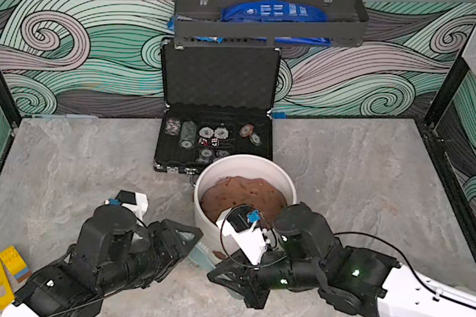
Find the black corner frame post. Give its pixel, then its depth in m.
(3, 98), 1.195 m
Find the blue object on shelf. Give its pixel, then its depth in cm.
(232, 13), 94.9 cm
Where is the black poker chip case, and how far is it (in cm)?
(219, 98), 117.9 cm
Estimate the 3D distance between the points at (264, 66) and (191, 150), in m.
0.28
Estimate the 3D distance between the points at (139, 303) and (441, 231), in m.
0.69
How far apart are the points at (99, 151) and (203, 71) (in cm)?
34.5
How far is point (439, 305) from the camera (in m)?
0.50
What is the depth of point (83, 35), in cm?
108.0
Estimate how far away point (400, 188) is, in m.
1.09
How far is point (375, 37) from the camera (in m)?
1.07
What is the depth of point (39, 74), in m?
1.16
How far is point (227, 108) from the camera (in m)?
1.19
